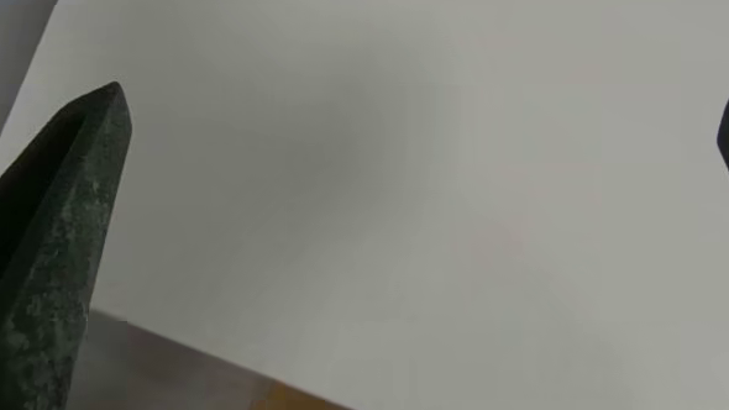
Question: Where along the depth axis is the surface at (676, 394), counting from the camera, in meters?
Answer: 0.274 m

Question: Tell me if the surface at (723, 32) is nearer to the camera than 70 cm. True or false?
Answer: True

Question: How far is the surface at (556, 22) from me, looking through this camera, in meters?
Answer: 0.300 m

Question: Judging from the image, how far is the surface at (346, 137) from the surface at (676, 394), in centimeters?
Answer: 14.7 cm

